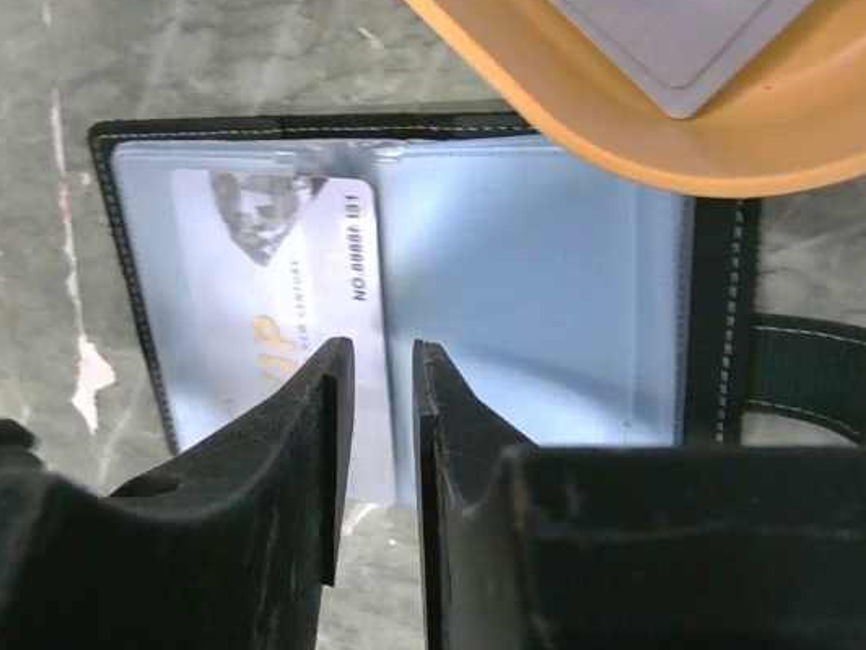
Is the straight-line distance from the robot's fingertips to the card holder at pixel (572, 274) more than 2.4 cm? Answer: yes
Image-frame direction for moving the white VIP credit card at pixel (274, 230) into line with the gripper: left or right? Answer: right
